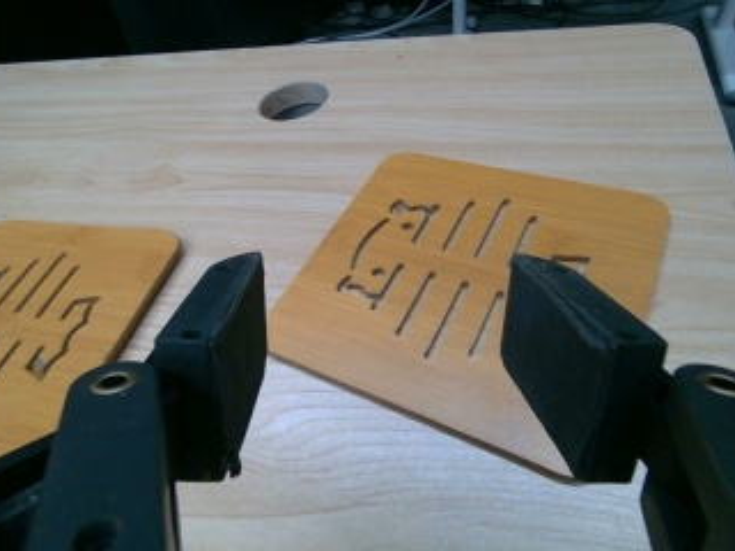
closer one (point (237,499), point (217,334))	Point (217,334).
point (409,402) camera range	18.6 cm.
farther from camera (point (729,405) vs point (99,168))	Point (99,168).
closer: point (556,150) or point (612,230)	Point (612,230).
